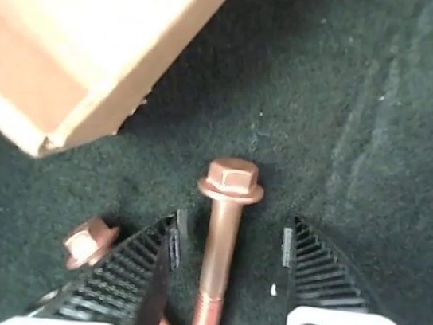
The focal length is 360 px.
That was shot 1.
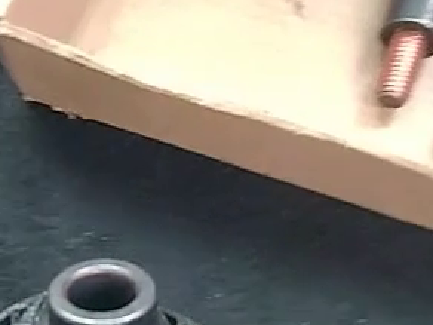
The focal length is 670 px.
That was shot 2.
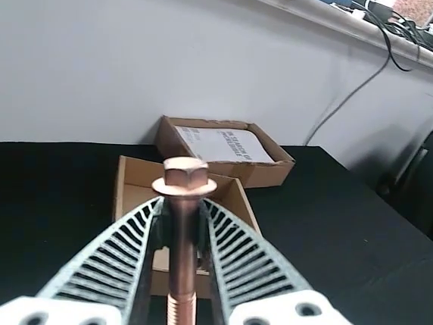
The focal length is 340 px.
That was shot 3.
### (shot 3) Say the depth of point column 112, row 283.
0.083 m

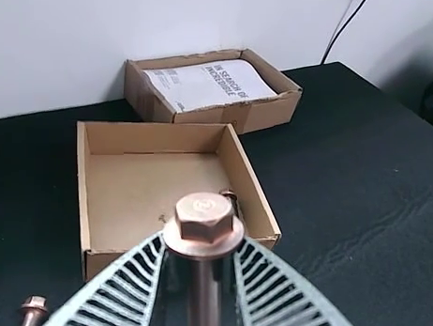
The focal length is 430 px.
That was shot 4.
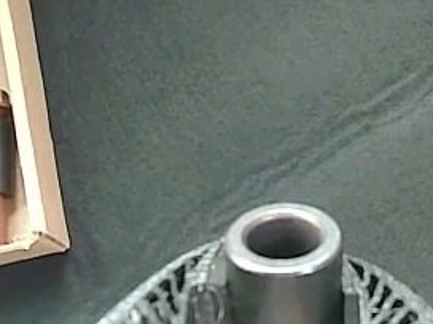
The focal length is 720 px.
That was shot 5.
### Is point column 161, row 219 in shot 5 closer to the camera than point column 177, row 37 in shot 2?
Nope

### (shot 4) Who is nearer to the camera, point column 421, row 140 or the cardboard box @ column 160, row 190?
The cardboard box @ column 160, row 190

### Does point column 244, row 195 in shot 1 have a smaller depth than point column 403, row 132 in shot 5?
Yep

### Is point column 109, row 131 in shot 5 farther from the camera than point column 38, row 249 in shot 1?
Yep

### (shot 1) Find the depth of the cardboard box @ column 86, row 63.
0.116 m

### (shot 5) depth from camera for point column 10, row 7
0.329 m

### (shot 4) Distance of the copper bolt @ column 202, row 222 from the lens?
0.109 m

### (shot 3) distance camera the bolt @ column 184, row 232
0.111 m

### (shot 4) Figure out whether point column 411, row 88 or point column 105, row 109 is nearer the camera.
Point column 105, row 109

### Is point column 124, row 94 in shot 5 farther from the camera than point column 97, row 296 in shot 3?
Yep

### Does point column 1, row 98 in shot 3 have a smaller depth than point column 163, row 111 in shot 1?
Nope

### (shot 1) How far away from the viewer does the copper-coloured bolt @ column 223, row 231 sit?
0.114 m

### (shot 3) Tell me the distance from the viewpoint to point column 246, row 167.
0.511 m

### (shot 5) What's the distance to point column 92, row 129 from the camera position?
0.350 m

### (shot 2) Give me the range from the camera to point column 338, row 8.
0.210 m

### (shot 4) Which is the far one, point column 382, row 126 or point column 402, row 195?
Point column 382, row 126

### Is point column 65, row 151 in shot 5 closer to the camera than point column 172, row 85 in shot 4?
Yep

